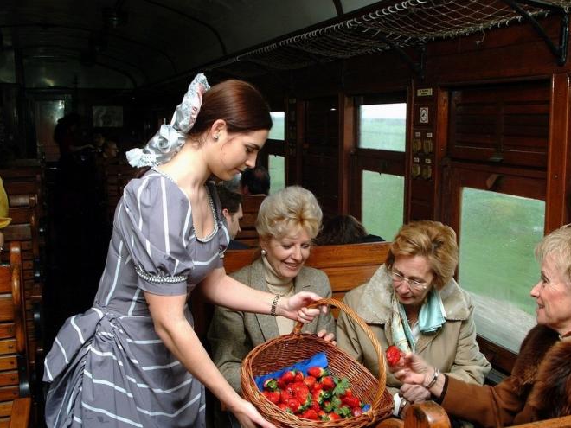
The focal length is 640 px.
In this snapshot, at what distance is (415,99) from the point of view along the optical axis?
187 inches

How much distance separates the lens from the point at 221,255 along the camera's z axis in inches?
88.0

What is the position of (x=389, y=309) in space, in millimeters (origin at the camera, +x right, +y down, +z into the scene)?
(476, 439, 2916)

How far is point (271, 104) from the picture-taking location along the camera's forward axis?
822cm

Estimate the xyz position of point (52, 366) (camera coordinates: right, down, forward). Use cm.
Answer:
(-76, 50, 210)

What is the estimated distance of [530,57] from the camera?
3510mm

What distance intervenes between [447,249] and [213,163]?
1.32m

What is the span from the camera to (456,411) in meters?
2.37

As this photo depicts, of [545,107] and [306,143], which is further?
[306,143]

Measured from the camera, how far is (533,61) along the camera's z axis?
349cm

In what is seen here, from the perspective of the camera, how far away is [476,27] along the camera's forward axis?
3898 mm

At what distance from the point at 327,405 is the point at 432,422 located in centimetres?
114

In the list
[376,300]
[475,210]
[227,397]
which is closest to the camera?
[227,397]

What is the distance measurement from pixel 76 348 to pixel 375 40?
347 cm

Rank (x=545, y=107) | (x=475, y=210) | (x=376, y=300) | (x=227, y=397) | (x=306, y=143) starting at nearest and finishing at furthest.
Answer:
(x=227, y=397)
(x=376, y=300)
(x=545, y=107)
(x=475, y=210)
(x=306, y=143)

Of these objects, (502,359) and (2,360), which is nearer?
(2,360)

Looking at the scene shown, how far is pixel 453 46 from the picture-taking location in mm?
4240

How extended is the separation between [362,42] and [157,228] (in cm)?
360

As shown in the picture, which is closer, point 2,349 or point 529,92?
point 2,349

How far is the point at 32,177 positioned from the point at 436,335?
5676mm

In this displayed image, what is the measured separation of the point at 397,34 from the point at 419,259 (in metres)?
2.24

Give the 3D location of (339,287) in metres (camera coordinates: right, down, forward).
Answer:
(0.31, 0.42, 3.61)

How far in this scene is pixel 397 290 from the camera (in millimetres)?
2875
